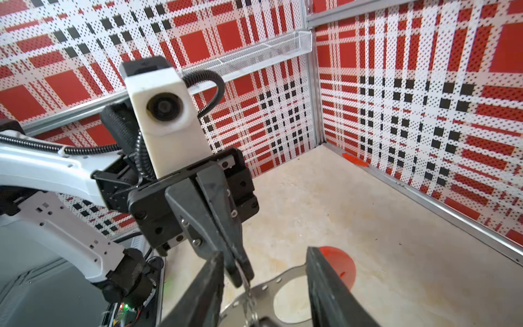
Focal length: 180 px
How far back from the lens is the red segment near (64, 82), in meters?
Approximately 0.498 meters.
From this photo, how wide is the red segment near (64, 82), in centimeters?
Approximately 6.9 centimeters.
